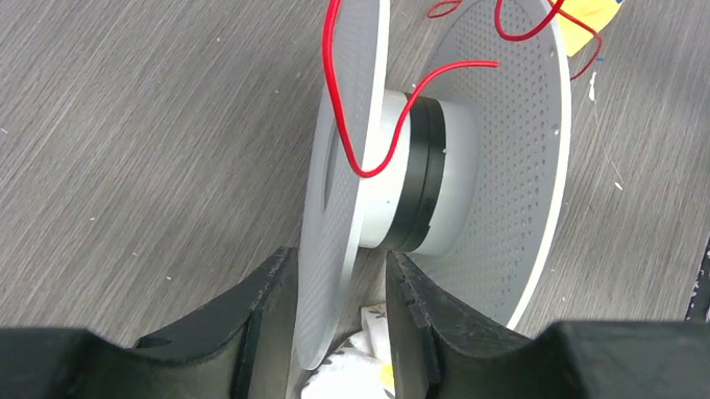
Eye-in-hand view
Measured at the fingertips, my distance to the patterned cloth at (348, 393) is 17.1 cm.
